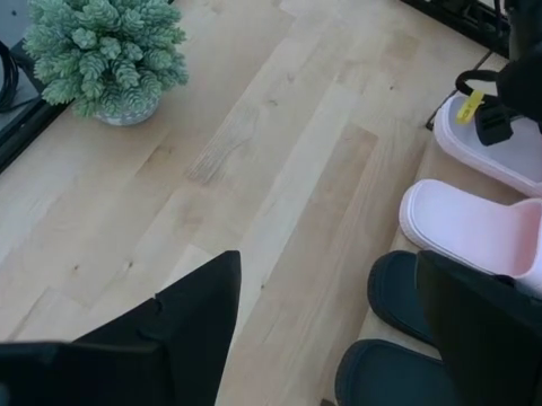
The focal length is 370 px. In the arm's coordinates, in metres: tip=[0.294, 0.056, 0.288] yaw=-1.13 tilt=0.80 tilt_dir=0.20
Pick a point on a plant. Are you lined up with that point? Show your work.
Plant: at (107, 54)
Going straight down, the gripper lands at: (242, 341)
Offset right in the picture ~ -0.145 m
Offset up in the picture ~ 0.230 m
Picture right, in the arm's axes = (cos(yaw), sin(yaw)) = (cos(-1.13), sin(-1.13)) = (0.427, -0.904)
Picture up, in the arm's axes = (-sin(yaw), cos(yaw)) = (0.904, 0.427)
Move = offset right * picture right + offset up * picture up = -0.145 * (0.427, -0.904) + 0.230 * (0.904, 0.427) = (0.146, 0.229) m
Goal = tip + move = (0.294, 0.056) + (0.146, 0.229) = (0.440, 0.285) m
Length of the move = sqrt(0.146**2 + 0.229**2) = 0.272 m
Lined up (within 0.02 m)? 0.272 >= 0.02, so no
